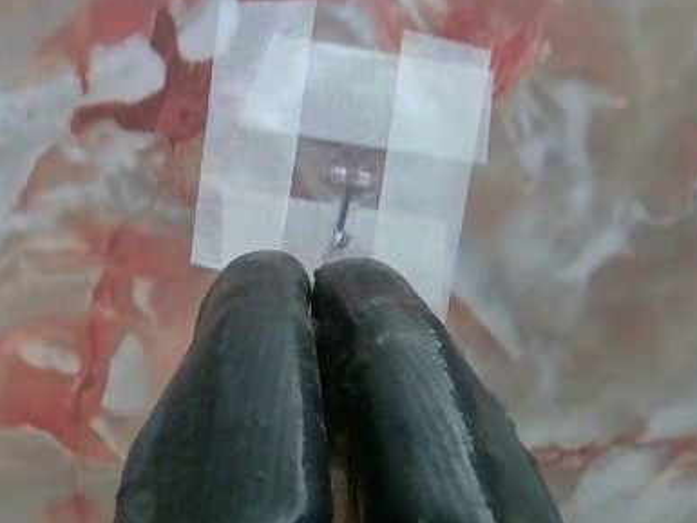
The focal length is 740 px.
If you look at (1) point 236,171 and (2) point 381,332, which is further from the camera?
(1) point 236,171

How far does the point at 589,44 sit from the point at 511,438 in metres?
0.246

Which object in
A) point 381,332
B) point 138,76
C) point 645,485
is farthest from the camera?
point 645,485

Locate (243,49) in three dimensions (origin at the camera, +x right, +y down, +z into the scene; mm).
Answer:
(-38, -77, 260)

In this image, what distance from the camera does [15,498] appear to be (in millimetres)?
285

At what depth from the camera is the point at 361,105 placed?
27.2cm

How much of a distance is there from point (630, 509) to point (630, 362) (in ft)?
0.227

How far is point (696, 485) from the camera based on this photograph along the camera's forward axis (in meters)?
0.336

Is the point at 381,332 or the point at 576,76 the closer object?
the point at 381,332

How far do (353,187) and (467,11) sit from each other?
0.247 feet

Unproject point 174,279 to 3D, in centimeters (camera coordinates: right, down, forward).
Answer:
(-6.7, 0.7, 27.4)

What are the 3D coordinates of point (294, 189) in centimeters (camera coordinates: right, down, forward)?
(-2.1, -2.8, 27.4)

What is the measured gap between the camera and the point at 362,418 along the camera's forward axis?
66 millimetres

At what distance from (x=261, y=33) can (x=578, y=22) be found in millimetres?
117

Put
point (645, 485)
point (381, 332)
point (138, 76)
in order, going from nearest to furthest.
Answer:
point (381, 332) → point (138, 76) → point (645, 485)

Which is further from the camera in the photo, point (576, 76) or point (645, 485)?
point (645, 485)

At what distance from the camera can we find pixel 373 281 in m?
0.086

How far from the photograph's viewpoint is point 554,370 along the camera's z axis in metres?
0.310

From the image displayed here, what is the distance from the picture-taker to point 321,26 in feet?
0.863

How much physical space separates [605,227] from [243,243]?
14.2cm

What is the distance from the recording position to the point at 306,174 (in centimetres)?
27.4

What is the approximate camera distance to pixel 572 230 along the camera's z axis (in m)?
0.297

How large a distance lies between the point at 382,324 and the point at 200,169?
0.204m
